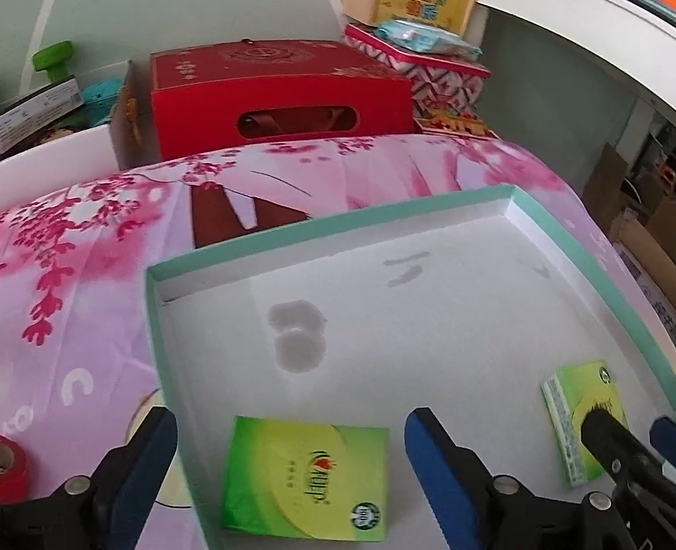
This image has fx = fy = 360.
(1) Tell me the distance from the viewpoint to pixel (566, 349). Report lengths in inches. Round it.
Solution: 8 inches
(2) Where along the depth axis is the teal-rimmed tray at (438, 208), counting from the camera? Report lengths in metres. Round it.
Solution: 0.26 metres
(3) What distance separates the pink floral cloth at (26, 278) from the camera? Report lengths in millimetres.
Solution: 186 millimetres
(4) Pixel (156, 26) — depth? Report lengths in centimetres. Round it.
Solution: 44 centimetres
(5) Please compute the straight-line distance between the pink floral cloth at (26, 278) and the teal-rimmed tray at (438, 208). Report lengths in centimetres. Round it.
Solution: 30 centimetres
